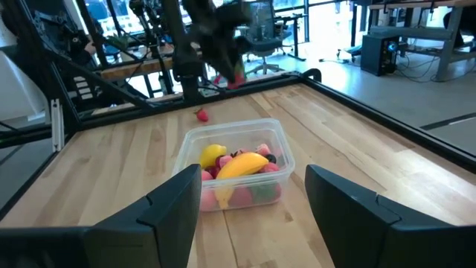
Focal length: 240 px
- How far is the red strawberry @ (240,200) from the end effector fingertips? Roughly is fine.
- 237 millimeters
